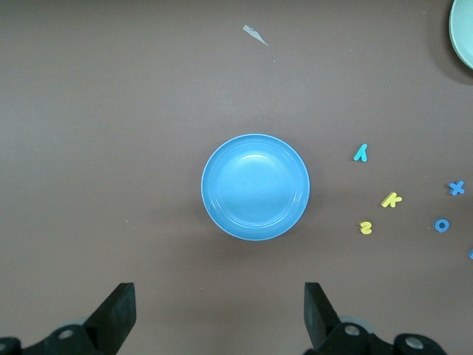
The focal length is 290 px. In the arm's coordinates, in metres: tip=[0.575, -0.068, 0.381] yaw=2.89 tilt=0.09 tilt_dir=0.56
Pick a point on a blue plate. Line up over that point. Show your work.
Blue plate: pixel (255, 177)
Spot straight below the gripper: (246, 182)
Gap right in the picture ~ 0.017 m
Gap up in the picture ~ 0.009 m
Picture right, in the arm's axes = (cos(yaw), sin(yaw)) = (cos(2.89), sin(2.89)) = (-0.969, 0.249)
Picture up, in the arm's axes = (-sin(yaw), cos(yaw)) = (-0.249, -0.969)
Move = gap right * picture right + gap up * picture up = 0.017 * (-0.969, 0.249) + 0.009 * (-0.249, -0.969) = (-0.019, -0.004) m
Goal = tip + move = (0.575, -0.068) + (-0.019, -0.004) = (0.556, -0.072) m
Distance to move = sqrt((-0.019)**2 + (-0.004)**2) = 0.019 m
Lined up before moving (within 0.02 m)? 0.019 < 0.02, so yes
